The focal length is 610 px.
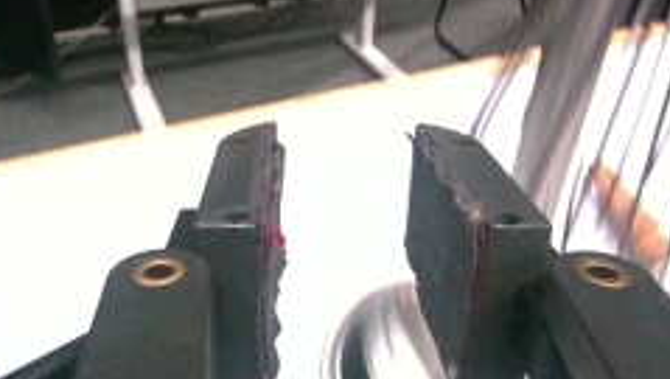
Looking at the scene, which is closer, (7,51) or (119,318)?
(119,318)

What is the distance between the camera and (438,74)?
553 mm

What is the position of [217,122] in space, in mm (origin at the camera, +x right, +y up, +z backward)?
(-98, 56, -497)

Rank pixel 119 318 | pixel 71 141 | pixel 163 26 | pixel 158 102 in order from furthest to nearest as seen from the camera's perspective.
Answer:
pixel 163 26 → pixel 158 102 → pixel 71 141 → pixel 119 318

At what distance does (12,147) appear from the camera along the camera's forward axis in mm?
1523

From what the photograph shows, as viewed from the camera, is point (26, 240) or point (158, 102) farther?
point (158, 102)

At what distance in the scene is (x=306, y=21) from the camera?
2.196m

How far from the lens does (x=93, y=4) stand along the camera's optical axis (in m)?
1.934

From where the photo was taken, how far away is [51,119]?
5.368 feet

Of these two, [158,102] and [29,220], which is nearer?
[29,220]

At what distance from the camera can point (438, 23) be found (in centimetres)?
218.9

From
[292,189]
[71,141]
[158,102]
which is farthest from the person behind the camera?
[158,102]

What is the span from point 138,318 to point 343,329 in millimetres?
254

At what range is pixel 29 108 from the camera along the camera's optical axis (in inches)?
65.94

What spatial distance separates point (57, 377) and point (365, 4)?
1.889m

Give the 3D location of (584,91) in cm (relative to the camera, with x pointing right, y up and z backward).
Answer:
(7.6, 3.0, -19.0)

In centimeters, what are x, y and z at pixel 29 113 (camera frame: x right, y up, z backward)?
(-86.4, 21.3, -164.8)

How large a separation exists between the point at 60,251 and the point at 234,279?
30.8cm

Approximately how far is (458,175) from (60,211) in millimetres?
341

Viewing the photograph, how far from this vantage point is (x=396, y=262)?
0.355 meters

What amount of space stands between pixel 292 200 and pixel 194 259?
323mm

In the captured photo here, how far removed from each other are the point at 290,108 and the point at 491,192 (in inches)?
17.60

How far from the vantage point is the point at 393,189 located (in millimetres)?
410
